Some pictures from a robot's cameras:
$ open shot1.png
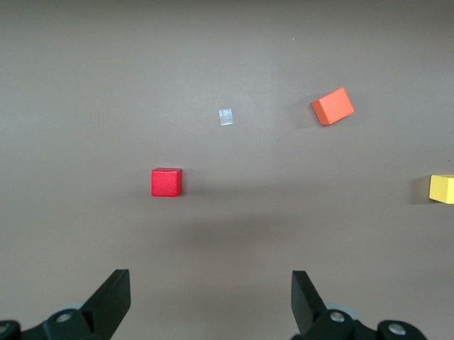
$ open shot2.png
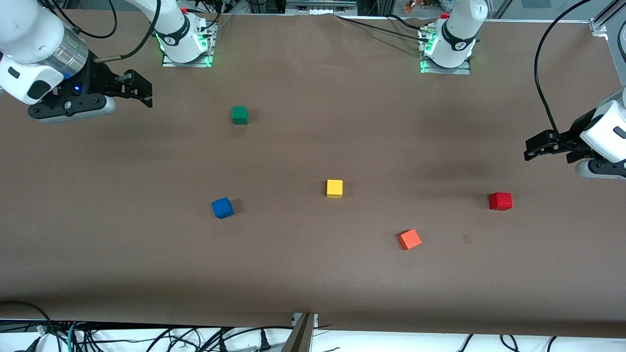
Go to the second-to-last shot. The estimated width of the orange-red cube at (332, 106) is 6.3 cm.
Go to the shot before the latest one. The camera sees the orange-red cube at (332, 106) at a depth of 47.8 cm.
